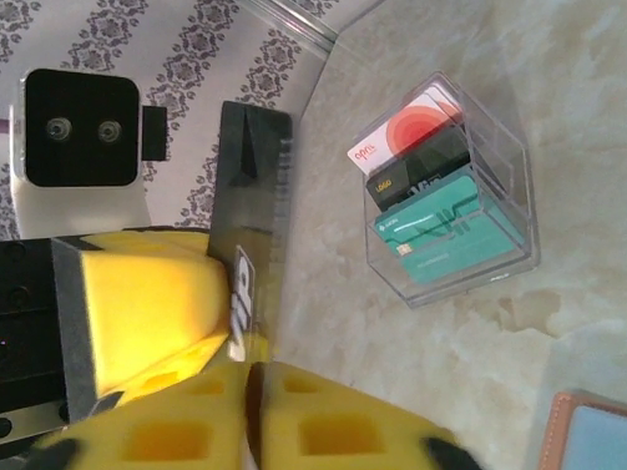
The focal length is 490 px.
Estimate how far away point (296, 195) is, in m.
0.675
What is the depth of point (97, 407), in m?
0.115
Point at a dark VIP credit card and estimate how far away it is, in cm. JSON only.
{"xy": [441, 153], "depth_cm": 32.5}
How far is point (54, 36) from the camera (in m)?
0.746
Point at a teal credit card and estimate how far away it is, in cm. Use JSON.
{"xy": [439, 233], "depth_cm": 32.4}
